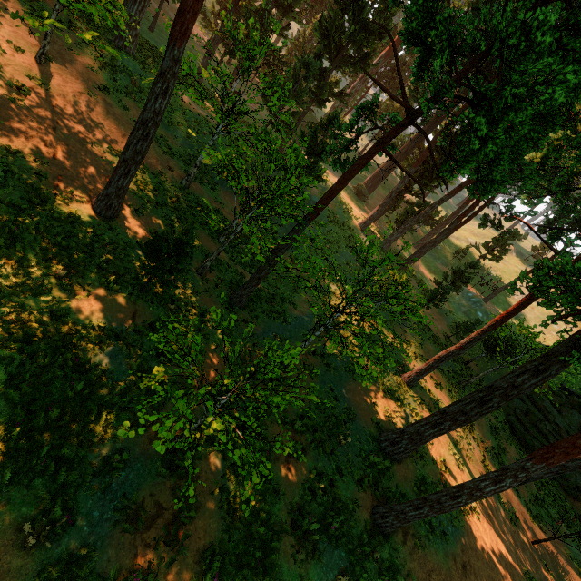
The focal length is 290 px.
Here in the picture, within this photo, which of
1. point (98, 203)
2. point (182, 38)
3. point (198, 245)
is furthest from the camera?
point (198, 245)

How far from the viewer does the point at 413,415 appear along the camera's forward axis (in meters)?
16.0

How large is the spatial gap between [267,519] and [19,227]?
40.7 ft

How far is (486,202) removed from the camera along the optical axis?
1169 inches

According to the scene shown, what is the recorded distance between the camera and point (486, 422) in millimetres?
21859

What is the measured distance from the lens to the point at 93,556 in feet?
20.0

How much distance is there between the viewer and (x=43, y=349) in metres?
8.08

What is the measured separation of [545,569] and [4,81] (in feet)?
117

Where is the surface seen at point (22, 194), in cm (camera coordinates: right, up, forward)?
(-977, 349, 1058)

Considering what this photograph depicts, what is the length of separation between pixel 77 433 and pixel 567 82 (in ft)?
50.8

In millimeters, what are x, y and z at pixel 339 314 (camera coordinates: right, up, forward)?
(2090, -1035, 12500)

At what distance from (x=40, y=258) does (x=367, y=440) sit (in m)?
14.7

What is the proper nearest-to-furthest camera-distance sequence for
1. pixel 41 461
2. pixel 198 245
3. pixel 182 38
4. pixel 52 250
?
pixel 41 461 < pixel 182 38 < pixel 52 250 < pixel 198 245

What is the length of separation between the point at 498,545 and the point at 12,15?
1089 inches

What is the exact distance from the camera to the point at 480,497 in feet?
28.9

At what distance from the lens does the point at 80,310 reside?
31.1 feet

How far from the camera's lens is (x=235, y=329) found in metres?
14.1

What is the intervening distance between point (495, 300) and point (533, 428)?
88.5ft

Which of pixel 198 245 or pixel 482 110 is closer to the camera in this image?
pixel 482 110

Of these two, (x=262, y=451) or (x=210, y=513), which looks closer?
(x=210, y=513)

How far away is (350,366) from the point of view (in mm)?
16578

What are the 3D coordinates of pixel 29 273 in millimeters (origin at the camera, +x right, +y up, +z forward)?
(-8219, 529, 9148)

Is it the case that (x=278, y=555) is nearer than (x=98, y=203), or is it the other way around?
(x=278, y=555)
